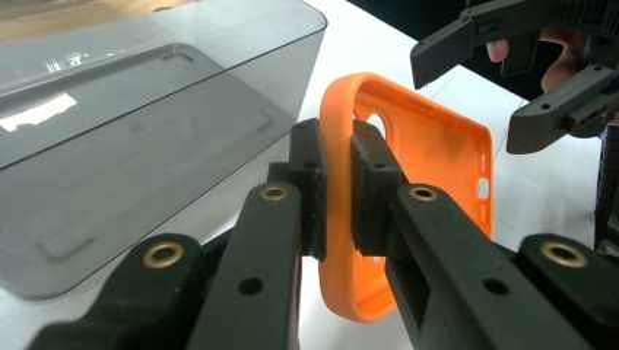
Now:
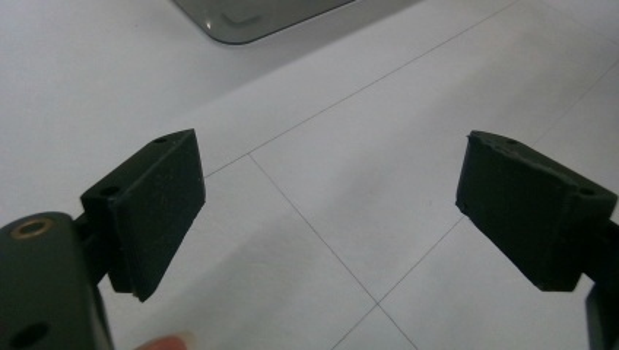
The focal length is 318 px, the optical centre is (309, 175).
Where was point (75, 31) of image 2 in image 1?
out of view
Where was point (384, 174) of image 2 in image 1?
out of view
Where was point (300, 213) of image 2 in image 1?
out of view
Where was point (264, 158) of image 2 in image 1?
out of view
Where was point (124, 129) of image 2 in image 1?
out of view
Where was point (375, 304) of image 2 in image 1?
out of view
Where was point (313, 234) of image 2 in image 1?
out of view
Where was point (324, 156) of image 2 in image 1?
out of view
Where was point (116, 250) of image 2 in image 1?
on the gripper
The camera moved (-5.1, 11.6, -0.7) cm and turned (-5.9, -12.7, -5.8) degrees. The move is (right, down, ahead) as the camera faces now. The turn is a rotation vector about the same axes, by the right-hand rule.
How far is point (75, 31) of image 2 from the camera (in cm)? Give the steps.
Match in image 1: out of view, so can't triangulate
Depth by eye: about 19.3 cm
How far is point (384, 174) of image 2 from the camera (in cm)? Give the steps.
Match in image 1: out of view, so can't triangulate
Depth by eye: about 16.5 cm
